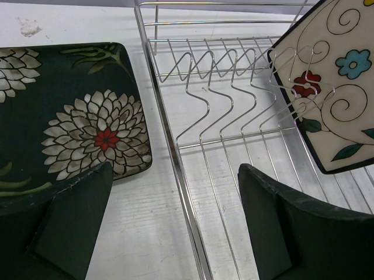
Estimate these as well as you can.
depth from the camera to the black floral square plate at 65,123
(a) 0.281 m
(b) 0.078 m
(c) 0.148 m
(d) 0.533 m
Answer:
(a)
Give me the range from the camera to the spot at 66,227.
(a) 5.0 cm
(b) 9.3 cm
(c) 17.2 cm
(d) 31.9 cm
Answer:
(b)
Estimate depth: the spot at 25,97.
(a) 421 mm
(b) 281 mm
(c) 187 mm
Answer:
(b)
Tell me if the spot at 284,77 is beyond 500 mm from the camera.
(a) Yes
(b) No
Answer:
(b)
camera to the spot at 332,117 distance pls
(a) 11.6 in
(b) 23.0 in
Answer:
(a)
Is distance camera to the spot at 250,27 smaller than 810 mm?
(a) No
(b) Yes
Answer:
(b)
